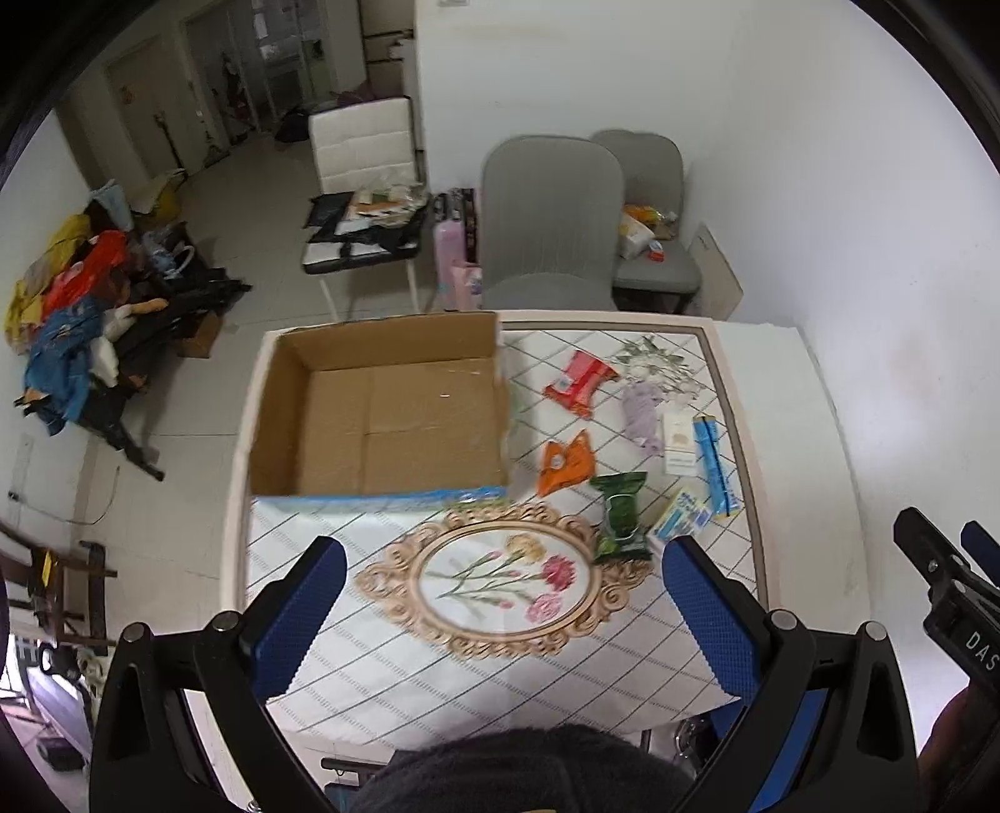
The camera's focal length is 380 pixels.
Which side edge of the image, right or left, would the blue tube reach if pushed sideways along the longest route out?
left

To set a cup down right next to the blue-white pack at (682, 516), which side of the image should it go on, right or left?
right

